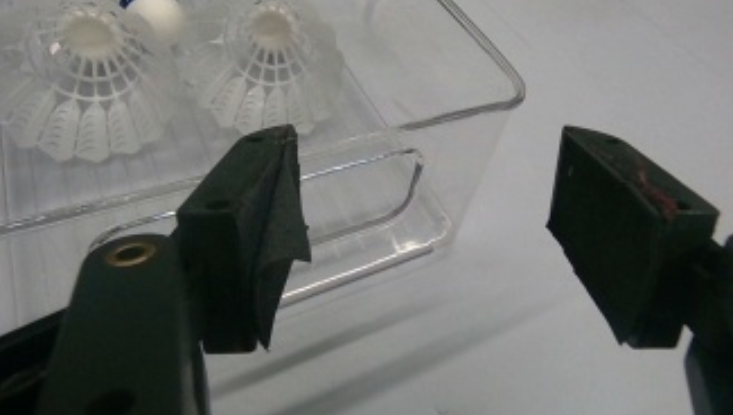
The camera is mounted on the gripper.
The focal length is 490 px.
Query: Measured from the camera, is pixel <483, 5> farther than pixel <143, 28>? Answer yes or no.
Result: yes
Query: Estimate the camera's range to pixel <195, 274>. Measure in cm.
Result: roughly 8.0 cm
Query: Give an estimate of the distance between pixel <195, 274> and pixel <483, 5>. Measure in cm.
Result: roughly 30.5 cm
